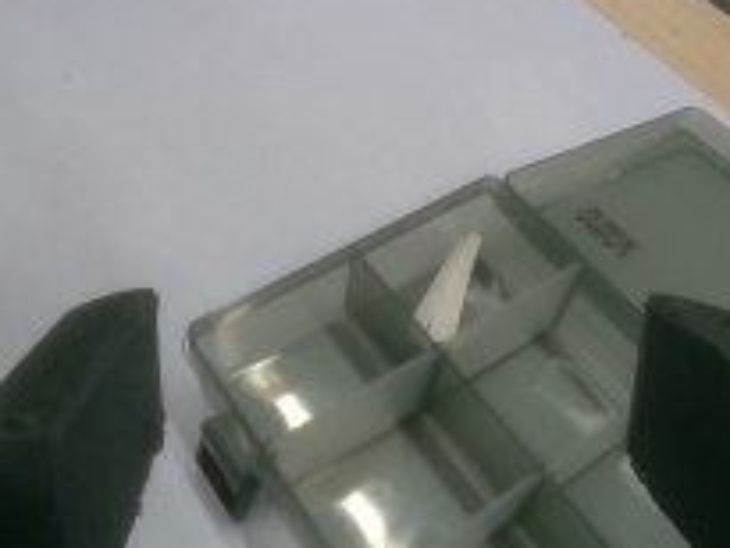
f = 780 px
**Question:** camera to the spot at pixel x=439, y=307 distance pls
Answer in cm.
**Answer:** Approx. 27.9 cm

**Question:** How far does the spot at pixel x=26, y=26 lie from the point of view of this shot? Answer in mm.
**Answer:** Approx. 381 mm

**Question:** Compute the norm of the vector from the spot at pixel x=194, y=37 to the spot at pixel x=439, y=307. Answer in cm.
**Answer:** Approx. 20.3 cm

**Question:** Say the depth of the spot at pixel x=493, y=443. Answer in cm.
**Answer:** Approx. 24.3 cm

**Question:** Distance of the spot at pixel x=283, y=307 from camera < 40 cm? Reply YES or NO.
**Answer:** YES

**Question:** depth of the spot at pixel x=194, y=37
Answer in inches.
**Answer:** Approx. 15.2 in

